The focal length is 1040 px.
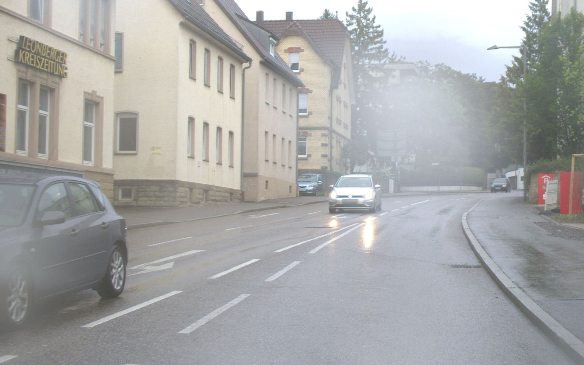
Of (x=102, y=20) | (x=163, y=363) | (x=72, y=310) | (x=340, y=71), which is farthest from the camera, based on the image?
(x=340, y=71)

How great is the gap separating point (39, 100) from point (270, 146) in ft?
86.4

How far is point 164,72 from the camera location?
39.5 metres

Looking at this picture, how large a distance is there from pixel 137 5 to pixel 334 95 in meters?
35.7

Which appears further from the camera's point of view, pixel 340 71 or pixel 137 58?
pixel 340 71

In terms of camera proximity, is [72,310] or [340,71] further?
[340,71]

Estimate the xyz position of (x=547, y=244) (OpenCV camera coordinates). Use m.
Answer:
(5.01, 1.27, 20.23)

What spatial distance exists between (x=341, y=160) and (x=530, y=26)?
18670mm

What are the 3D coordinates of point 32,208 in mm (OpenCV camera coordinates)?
(-2758, 317, 11165)

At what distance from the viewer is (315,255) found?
17.8m

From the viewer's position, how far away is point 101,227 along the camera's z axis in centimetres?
1158

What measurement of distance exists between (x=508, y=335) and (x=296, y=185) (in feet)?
162

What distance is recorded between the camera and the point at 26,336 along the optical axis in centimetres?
924

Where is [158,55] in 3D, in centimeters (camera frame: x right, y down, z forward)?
(-497, -465, 3951)

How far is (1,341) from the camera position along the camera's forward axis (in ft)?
29.6

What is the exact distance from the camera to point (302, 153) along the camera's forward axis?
61.0m

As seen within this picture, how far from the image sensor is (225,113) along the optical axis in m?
44.6

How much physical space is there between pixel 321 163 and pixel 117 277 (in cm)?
6274

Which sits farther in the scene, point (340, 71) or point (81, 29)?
point (340, 71)

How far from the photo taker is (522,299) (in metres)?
12.1

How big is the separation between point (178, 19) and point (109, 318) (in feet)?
98.6

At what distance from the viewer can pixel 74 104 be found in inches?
1141

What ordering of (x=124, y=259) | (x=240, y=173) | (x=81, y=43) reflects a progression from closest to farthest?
(x=124, y=259)
(x=81, y=43)
(x=240, y=173)
